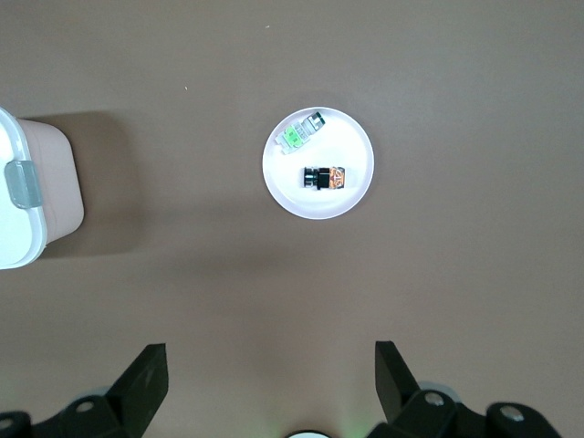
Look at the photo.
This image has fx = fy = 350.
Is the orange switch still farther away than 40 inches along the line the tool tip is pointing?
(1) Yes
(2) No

(2) No

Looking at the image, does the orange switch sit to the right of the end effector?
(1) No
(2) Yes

(2) Yes

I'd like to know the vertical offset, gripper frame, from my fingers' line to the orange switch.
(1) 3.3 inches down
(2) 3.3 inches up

(2) 3.3 inches up

